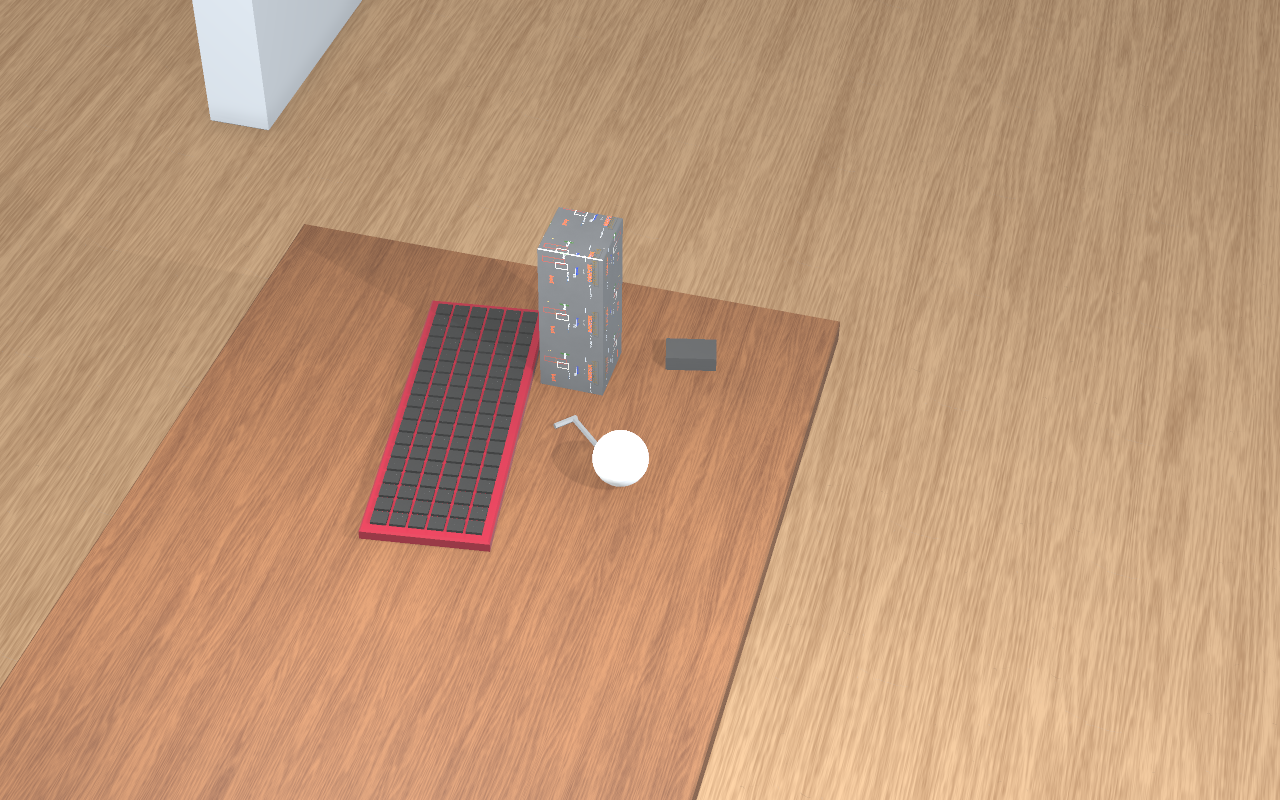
depth of the ball @ (620, 458)
A rough figure will do. Tell me briefly. Its depth is about 2.0 meters.
From the camera, how far is the keyboard @ (455, 428)? A rough figure will do. Tell me briefly. It's 2.1 meters away.
What's the distance to the box @ (580, 300) from the camera position? A rough figure will do. Tell me briefly. 2.1 meters, roughly.
how far is the ball @ (620, 458) from the block @ (691, 354) in real life
A rough figure will do. Tell me briefly. Roughly 0.2 meters.
